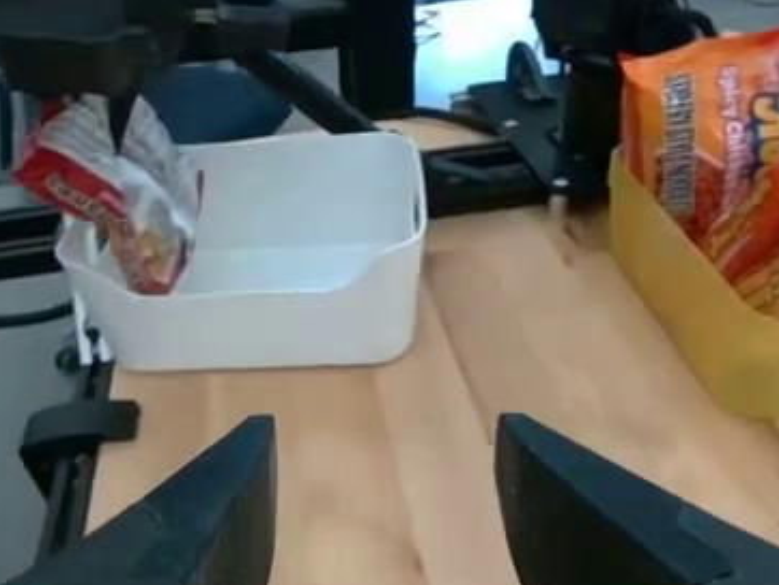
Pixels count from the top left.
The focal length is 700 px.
> What vertical correction in the tool frame aligns the tool tip with the orange-edged packet located at (728, 93)?
up by 4.0 cm
> For the orange-edged packet located at (728, 93), what's the left/right correction for the gripper?
right by 19.0 cm
> Does the TCP fall short of the orange-edged packet located at (728, 93) after 70 cm along its heading? Return a boolean.
false
